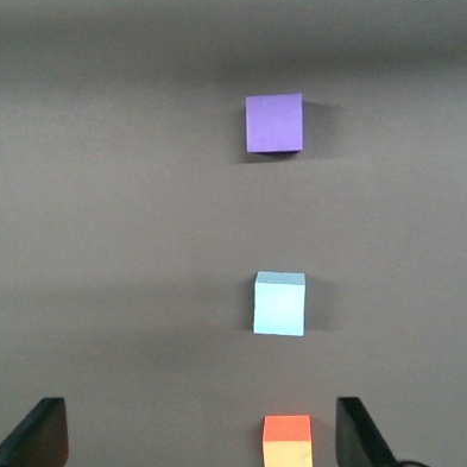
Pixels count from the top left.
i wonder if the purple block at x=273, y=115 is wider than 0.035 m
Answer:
yes
